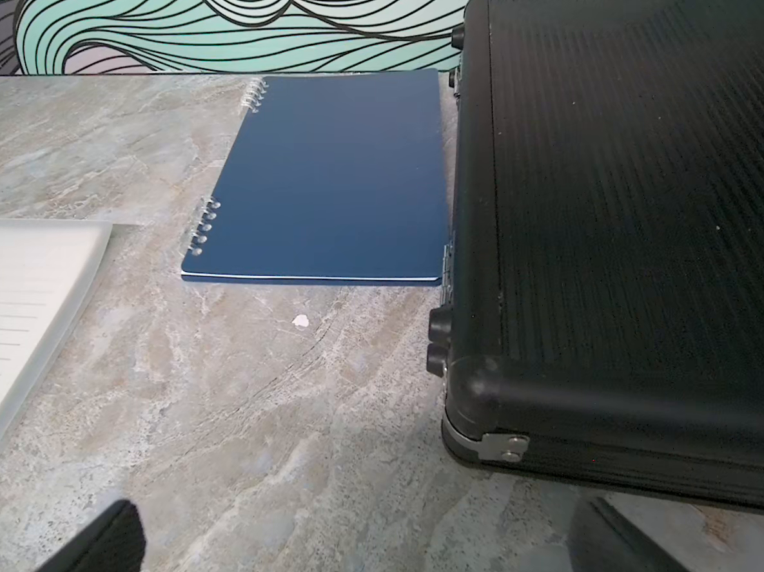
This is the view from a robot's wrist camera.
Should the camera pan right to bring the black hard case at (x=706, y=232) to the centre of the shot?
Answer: yes
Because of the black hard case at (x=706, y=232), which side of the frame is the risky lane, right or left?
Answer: right
